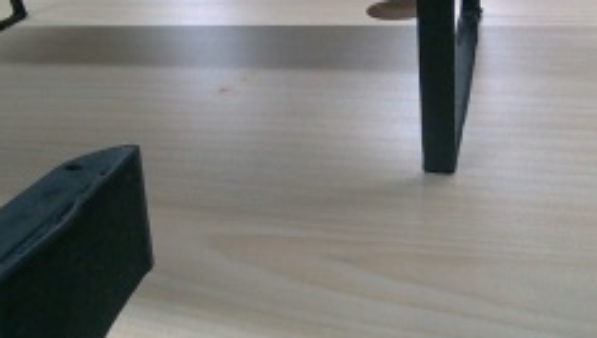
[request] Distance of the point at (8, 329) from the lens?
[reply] The camera is 6.1cm from the point at (8, 329).
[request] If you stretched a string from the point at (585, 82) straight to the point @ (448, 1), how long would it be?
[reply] They're about 16.8cm apart.
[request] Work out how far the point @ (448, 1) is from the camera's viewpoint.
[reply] Roughly 23.7cm from the viewpoint.
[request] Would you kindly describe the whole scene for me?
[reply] The view looks across a pale wood-grain surface, most of which is bare. A dark, angular piece juts in from the lower left, and a dark upright piece comes down from the top right. A grayish band crosses the upper part, and a small part of something brown shows at the top edge.
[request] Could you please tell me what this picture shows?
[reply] It shows a pale wood-grain surface with dark gripper-like parts reaching in from the lower left and the upper right.
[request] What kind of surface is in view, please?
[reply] A light wood-grain surface
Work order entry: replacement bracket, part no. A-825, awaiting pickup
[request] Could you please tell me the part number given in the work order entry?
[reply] The part number is A-825.
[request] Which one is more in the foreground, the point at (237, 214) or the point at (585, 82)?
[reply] The point at (237, 214).
